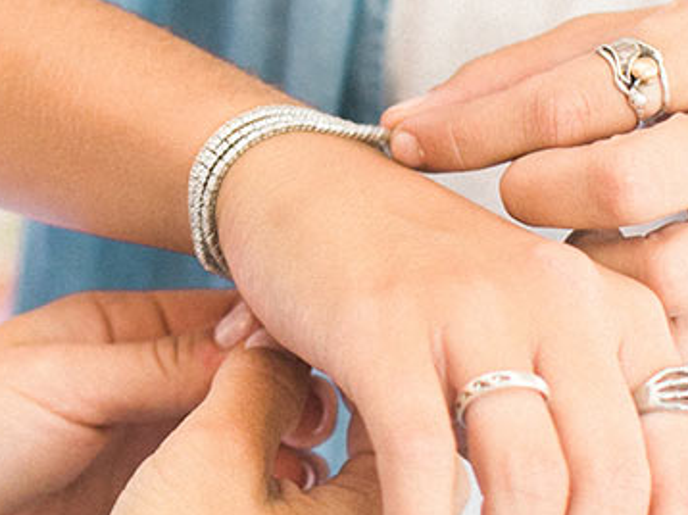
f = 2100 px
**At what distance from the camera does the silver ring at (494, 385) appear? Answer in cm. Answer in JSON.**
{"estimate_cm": 41.9}

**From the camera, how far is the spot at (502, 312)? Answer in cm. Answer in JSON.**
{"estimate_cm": 42.9}

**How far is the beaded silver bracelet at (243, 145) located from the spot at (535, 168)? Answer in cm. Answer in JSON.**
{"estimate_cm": 7.2}

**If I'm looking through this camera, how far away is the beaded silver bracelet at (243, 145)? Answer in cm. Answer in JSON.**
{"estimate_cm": 48.5}

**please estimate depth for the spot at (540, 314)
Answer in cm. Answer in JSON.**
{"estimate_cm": 43.1}

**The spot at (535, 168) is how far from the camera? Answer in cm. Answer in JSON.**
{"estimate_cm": 45.9}

